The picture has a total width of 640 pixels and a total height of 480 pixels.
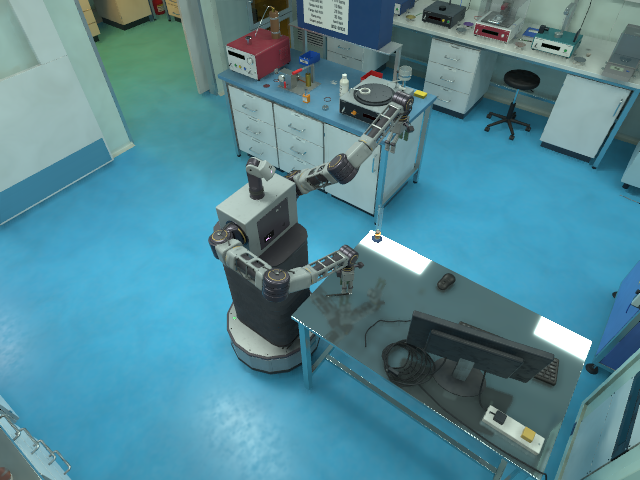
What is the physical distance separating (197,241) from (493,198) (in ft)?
8.393

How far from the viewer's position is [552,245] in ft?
11.259

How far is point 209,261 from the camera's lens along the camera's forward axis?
3.370 m

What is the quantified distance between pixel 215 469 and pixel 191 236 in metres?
1.809

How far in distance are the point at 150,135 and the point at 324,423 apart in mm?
3461

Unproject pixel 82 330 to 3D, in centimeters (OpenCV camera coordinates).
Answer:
(-162.3, 61.9, 297.0)

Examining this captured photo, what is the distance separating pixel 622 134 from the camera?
4.371 meters

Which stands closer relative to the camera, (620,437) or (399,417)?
(620,437)

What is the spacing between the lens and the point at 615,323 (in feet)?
8.487

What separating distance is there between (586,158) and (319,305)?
3.397 m

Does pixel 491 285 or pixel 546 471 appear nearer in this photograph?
pixel 546 471

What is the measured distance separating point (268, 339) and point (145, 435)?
0.880 m

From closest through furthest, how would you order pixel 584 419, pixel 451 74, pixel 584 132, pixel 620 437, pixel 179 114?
pixel 620 437, pixel 584 419, pixel 584 132, pixel 451 74, pixel 179 114

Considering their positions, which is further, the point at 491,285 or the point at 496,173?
the point at 496,173

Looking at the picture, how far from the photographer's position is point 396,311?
2.096 meters

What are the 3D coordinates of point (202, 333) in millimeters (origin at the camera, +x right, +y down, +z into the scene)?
(-795, 633, 2941)

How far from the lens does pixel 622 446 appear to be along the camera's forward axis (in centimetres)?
164.0

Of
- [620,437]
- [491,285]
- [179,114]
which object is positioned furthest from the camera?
[179,114]

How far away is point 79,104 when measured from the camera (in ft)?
12.261

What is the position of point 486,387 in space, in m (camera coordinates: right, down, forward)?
(0.703, 0.623, 1.835)

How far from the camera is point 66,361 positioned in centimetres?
281.5

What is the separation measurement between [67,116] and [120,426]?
103.51 inches

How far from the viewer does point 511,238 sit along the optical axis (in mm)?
3489
